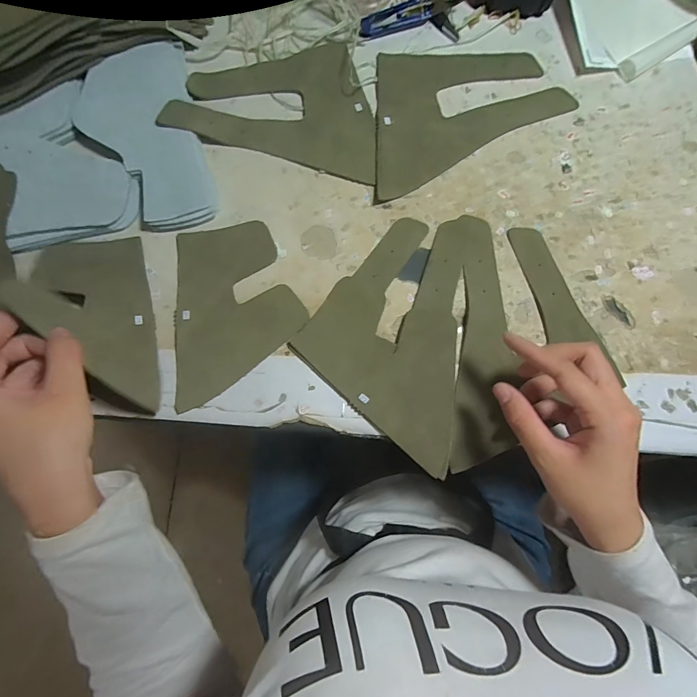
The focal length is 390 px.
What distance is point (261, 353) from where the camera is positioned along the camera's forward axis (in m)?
0.322

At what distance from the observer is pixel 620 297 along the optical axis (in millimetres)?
335

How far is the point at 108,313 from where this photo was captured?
0.314 meters

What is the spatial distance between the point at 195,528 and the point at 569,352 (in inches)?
46.61

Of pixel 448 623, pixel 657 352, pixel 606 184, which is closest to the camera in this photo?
pixel 448 623

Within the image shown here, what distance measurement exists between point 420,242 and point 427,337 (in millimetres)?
86

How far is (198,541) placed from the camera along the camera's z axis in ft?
3.728

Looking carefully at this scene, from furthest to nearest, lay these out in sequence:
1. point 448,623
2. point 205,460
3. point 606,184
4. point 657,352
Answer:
point 205,460 → point 606,184 → point 657,352 → point 448,623

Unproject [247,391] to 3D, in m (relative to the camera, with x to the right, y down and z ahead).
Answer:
(-0.082, 0.035, 0.316)

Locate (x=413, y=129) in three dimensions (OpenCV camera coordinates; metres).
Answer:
(0.060, -0.203, 0.365)

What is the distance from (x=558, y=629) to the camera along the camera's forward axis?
0.190 metres

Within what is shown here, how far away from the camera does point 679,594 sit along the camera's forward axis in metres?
0.250

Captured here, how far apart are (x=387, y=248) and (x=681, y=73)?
1.126 feet

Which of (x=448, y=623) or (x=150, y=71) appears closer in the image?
(x=448, y=623)

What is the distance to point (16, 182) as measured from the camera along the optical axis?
328mm

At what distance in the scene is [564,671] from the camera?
17.1 cm

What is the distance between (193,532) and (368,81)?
119.4cm

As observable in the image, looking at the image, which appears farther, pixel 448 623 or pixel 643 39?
pixel 643 39

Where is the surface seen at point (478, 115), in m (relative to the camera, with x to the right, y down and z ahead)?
(0.121, -0.218, 0.366)

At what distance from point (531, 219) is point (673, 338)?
153 mm

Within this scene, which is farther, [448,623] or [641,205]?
[641,205]

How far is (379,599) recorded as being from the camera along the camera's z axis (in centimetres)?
20.0

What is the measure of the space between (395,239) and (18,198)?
31.8cm
